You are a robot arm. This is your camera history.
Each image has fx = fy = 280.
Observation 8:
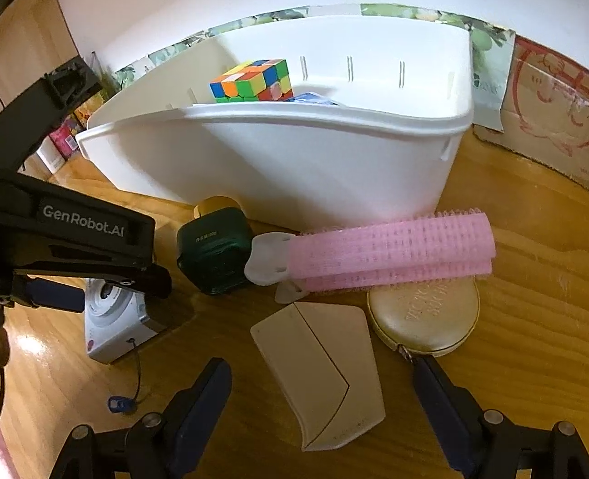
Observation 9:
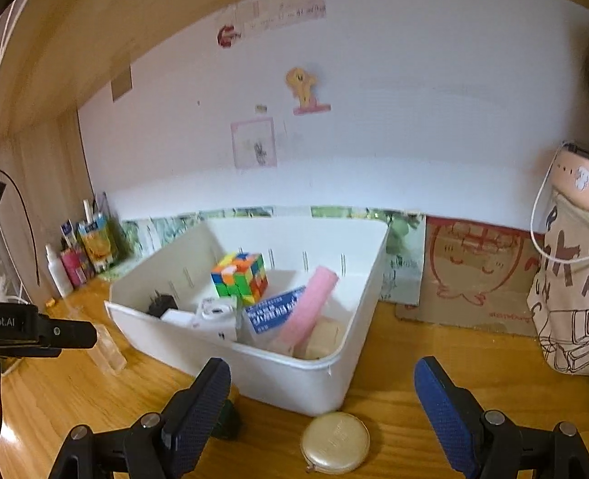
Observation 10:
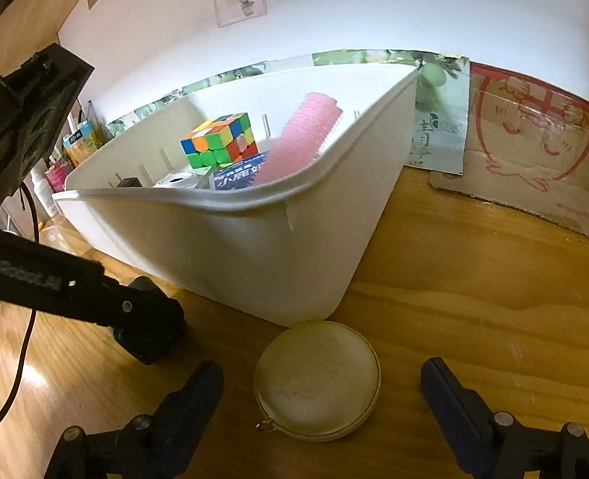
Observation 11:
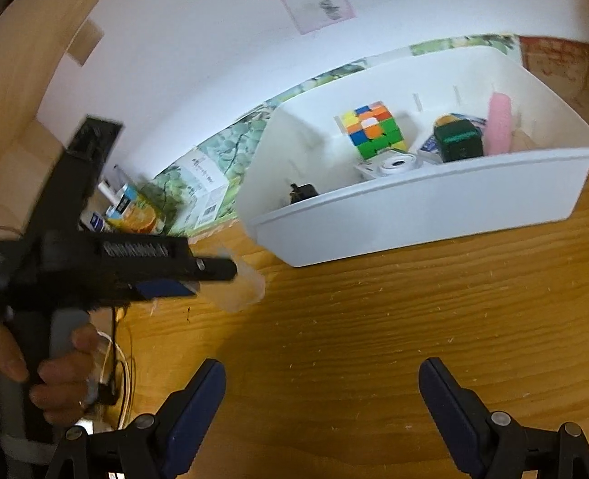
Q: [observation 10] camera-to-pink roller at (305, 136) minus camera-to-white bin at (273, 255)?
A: 2.8 inches
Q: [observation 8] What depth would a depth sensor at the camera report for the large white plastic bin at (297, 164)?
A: 4.4 inches
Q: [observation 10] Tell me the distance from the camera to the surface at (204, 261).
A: 4.5 inches
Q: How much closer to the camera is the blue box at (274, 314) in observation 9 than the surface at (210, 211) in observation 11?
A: 6.7 inches
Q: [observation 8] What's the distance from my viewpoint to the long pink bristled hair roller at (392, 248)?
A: 3.9 inches
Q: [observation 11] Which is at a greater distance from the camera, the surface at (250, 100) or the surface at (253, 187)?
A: the surface at (250, 100)
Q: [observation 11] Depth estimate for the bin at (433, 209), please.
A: 7.0 inches
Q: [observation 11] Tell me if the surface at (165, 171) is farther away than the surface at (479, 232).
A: yes
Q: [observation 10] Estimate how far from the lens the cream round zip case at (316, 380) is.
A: 3.8 inches
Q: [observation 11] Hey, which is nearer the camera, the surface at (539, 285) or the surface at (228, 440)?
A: the surface at (539, 285)
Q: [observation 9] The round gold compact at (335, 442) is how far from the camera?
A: 6.3 inches
